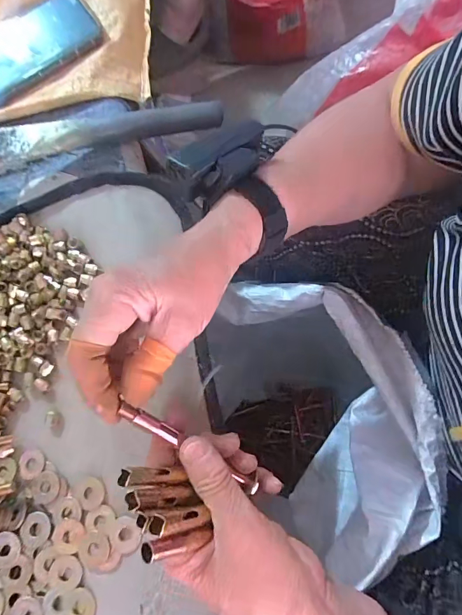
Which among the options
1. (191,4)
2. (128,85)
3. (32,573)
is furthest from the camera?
(191,4)

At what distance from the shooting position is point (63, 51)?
389 millimetres

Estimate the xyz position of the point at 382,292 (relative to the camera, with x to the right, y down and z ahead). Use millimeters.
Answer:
(149, -15, 381)

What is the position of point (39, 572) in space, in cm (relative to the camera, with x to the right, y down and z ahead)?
(-12.9, 18.0, 24.5)

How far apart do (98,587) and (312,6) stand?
3.567 feet

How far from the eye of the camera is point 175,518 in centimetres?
18.7

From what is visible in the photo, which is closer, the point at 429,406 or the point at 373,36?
the point at 429,406

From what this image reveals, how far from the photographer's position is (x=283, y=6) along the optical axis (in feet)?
2.771

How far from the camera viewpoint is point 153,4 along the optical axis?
841 millimetres

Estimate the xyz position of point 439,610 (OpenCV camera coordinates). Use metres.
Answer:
(0.152, 0.222, 0.280)

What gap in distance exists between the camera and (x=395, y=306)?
38.2 centimetres

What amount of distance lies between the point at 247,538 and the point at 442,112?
0.286m

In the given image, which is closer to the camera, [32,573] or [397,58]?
[32,573]

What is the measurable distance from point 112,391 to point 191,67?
1038 millimetres

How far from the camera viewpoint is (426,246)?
357mm

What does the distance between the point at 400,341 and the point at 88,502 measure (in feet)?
0.934

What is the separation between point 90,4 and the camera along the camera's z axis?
0.398 meters

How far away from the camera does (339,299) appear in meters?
0.366

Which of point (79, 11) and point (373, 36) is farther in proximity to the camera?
point (373, 36)

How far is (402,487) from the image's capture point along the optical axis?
323 millimetres

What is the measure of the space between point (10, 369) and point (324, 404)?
550 mm

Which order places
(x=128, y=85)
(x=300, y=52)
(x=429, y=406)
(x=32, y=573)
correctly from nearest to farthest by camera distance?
1. (x=32, y=573)
2. (x=429, y=406)
3. (x=128, y=85)
4. (x=300, y=52)

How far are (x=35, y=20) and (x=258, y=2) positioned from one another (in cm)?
62.3
